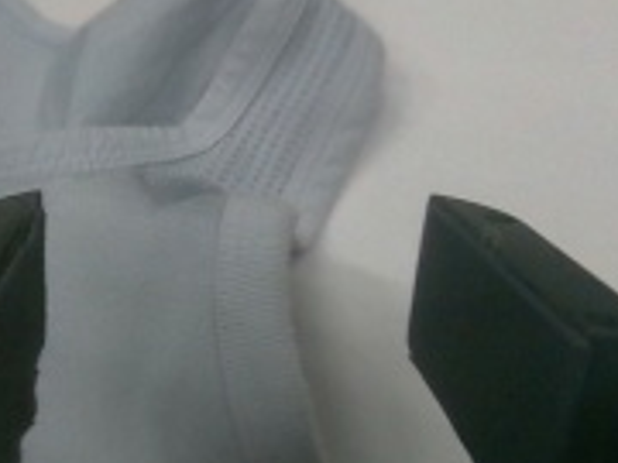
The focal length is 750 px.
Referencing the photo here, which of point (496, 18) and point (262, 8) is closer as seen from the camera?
point (262, 8)

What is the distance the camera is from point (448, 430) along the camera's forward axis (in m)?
0.18

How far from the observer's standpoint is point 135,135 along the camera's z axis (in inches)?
8.17

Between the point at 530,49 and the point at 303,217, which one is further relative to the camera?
the point at 530,49

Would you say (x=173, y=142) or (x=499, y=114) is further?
(x=499, y=114)

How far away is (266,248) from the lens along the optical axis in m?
0.18

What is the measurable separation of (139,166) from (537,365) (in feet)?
0.48

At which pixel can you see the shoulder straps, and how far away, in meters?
[238, 22], 0.220 meters

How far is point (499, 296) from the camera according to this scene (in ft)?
0.28

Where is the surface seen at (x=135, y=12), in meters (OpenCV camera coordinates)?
(-0.052, -0.067, 0.219)

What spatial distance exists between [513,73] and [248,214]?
111 millimetres

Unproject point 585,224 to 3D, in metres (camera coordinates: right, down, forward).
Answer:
(0.072, -0.002, 0.219)

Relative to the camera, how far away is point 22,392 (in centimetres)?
8.2

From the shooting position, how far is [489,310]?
0.09 metres

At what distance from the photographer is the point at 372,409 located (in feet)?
0.61

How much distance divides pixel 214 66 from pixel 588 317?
16.1cm

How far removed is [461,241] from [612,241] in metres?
0.14

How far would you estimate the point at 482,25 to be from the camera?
263 millimetres
